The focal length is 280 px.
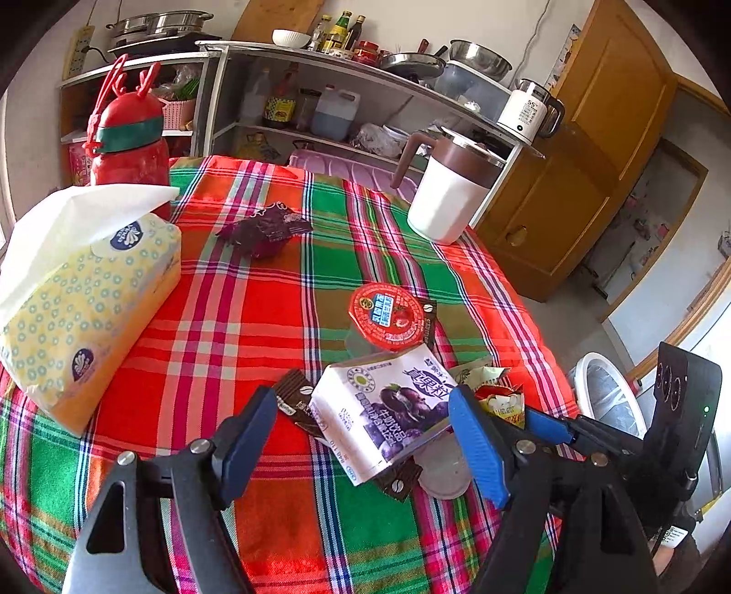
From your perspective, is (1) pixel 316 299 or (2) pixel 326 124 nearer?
(1) pixel 316 299

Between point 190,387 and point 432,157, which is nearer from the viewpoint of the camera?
point 190,387

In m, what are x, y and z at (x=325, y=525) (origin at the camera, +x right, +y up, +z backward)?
(-0.018, -0.105, -0.110)

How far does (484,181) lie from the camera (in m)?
0.28

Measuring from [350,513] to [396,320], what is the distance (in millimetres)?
110

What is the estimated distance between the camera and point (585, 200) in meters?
0.99

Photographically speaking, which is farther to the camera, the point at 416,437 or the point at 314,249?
the point at 314,249

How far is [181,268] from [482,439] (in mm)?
215

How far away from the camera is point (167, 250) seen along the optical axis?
13.6cm

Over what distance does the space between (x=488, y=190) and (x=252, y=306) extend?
288 millimetres

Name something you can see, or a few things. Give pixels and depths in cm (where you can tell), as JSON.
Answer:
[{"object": "red bottle", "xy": [128, 141]}, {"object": "plaid tablecloth", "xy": [256, 320], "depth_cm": 17.6}, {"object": "red round lid", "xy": [386, 315], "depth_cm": 15.9}, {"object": "tissue pack", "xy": [82, 301]}, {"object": "dark purple wrapper", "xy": [265, 228], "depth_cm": 18.6}]

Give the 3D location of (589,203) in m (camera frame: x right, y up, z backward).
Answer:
(1.168, 0.570, -1.002)

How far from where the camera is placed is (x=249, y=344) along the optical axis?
0.536 feet

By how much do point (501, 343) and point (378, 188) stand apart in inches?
31.92

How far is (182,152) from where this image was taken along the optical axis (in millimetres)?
716

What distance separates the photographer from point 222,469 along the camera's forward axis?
0.06 meters

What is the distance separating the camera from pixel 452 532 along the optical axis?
0.12 meters

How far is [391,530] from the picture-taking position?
11.7 cm
